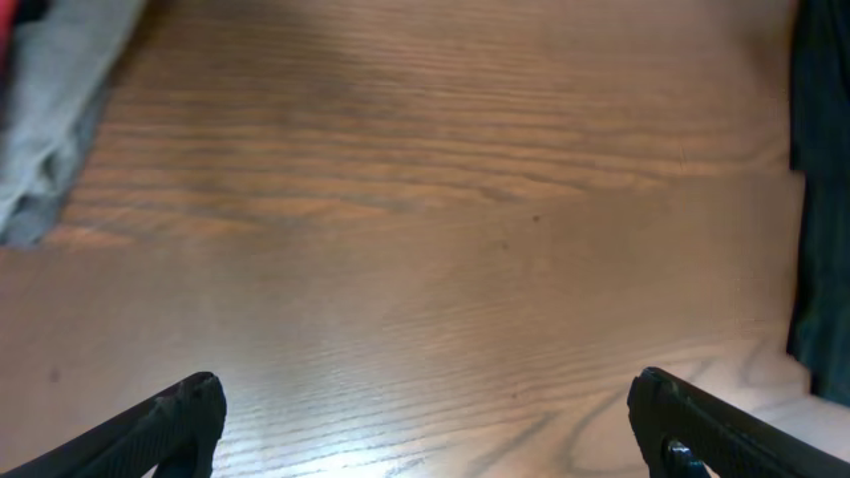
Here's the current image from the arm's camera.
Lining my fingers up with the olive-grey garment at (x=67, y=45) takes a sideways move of 17.4 centimeters left.
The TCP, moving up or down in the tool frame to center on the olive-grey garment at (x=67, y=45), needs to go 6.5 centimeters up.
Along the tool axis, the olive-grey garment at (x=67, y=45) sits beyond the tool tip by 15.5 centimeters.
